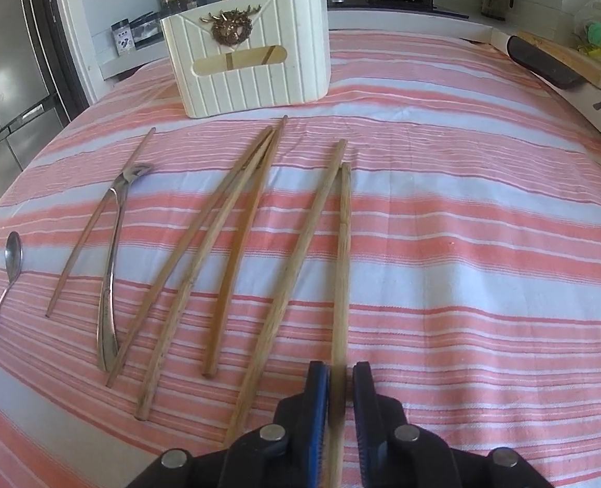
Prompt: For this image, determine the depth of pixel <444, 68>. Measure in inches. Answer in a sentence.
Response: The estimated depth of pixel <444, 68> from the camera is 14.6 inches.

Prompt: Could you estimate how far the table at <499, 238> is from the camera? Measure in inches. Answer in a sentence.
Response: The distance from the camera to the table at <499, 238> is 6.2 inches.

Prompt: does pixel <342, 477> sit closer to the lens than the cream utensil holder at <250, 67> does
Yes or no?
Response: yes

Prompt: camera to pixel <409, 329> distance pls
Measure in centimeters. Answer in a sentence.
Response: Pixel <409, 329> has a depth from the camera of 13.0 centimeters.

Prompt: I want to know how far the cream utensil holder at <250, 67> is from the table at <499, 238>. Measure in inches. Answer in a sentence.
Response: Going straight from the cream utensil holder at <250, 67> to the table at <499, 238> covers 10.4 inches.

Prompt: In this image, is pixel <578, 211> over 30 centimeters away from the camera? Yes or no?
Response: no

